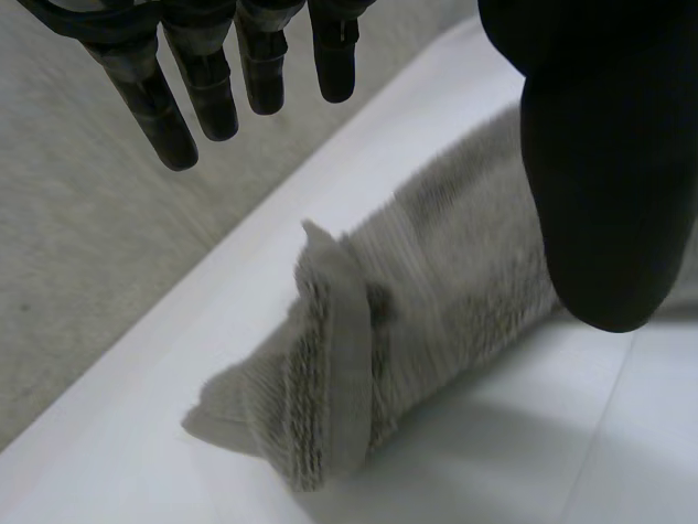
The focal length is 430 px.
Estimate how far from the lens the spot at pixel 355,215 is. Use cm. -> Looks like 38.7 centimeters.
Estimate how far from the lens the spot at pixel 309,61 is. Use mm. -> Its depth is about 700 millimeters.
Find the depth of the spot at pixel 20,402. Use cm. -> 48.5 centimeters, roughly.
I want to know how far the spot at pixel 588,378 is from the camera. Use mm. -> That's 153 millimeters.
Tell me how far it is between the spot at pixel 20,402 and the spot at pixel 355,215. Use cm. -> Looks like 43.8 centimeters.
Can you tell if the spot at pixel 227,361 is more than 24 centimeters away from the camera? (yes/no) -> yes
